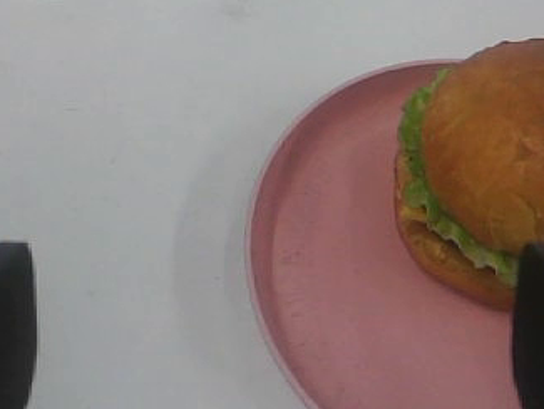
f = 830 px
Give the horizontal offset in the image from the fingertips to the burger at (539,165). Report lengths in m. Right by 0.10 meters
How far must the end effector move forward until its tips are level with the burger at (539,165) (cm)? Around 18 centimeters
